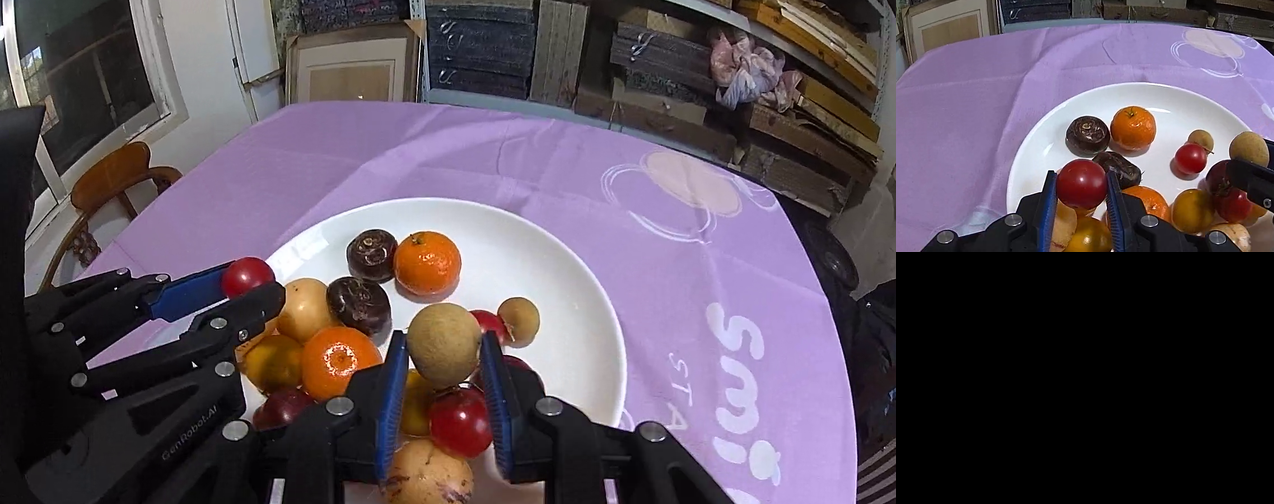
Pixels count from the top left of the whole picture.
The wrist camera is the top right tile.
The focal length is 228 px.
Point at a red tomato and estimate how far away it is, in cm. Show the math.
Location: (1081, 183)
Opposite edges: (1056, 185), (1106, 185)
Apparent size = 1106 - 1056 = 50 px
True size ≈ 2.6 cm
Depth = focal length · true size / apparent size = 228 · 2.6 / 50 = 11.9 cm
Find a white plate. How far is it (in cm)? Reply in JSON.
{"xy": [1203, 105], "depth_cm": 24.7}
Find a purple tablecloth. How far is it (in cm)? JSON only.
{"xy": [940, 127], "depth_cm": 28.8}
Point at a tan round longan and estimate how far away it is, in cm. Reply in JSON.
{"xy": [1249, 150], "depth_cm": 10.7}
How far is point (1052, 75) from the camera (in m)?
0.352
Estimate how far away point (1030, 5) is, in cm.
111.4
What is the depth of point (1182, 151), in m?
0.201
